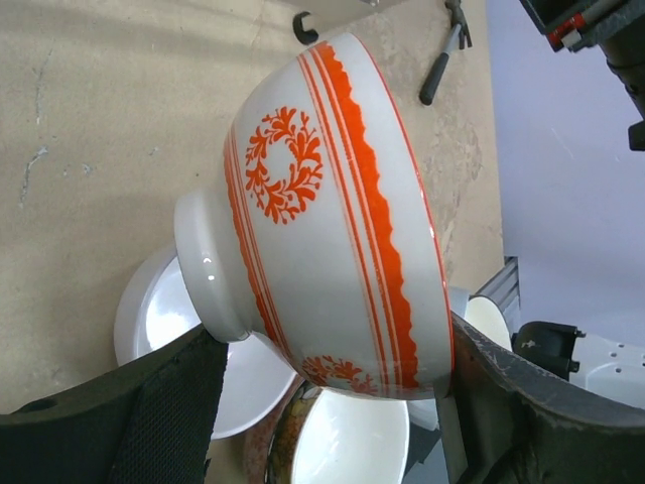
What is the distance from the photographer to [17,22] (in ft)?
0.67

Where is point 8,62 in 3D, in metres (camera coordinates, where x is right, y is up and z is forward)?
(-0.137, 0.079, 0.201)

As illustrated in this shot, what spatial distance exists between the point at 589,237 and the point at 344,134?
71.3 centimetres

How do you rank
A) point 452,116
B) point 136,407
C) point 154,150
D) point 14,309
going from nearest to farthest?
point 136,407 → point 14,309 → point 154,150 → point 452,116

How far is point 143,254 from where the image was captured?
0.811ft

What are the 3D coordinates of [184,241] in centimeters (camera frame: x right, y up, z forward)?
(-3.2, 0.0, 10.6)

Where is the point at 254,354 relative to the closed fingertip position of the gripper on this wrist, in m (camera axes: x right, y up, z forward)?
(-0.046, -0.041, 0.117)

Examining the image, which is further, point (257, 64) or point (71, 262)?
point (257, 64)

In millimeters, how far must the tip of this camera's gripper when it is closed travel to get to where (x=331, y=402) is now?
186

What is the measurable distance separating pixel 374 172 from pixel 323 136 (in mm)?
13

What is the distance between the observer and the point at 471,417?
108 millimetres

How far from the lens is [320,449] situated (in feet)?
1.04

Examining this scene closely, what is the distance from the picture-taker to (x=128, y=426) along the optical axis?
8.5 centimetres

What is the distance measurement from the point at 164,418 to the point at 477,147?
2.007 ft

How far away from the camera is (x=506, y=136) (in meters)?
0.70

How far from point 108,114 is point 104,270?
0.08 metres

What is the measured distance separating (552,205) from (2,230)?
71.0 centimetres

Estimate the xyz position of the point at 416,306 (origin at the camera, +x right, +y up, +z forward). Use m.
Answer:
(0.020, -0.014, 0.091)

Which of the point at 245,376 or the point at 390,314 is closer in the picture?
the point at 390,314

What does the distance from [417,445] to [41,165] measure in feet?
1.44

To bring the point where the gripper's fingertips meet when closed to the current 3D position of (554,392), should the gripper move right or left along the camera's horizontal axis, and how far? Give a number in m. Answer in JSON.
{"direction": "right", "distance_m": 0.038}

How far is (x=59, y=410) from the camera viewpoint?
0.08 metres

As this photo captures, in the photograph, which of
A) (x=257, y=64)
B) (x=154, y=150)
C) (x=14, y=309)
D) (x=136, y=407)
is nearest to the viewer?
(x=136, y=407)

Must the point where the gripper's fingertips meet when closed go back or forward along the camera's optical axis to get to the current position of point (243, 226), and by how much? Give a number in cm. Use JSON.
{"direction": "back", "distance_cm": 4.8}

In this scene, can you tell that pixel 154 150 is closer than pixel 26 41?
No

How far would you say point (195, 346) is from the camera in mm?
117

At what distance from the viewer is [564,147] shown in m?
0.65
